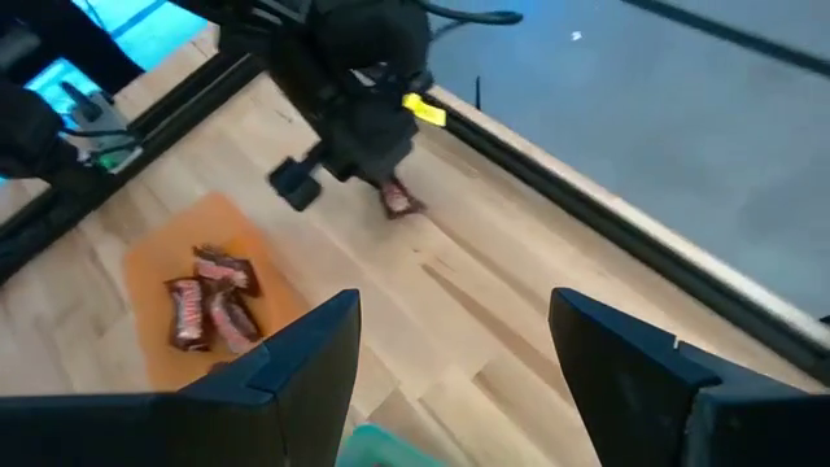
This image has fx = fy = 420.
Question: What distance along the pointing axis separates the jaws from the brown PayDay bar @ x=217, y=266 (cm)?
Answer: about 31 centimeters

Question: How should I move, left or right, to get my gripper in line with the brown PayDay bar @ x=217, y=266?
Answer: left

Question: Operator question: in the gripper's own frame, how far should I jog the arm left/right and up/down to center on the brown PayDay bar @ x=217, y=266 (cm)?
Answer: left by 23 centimeters, down by 13 centimeters

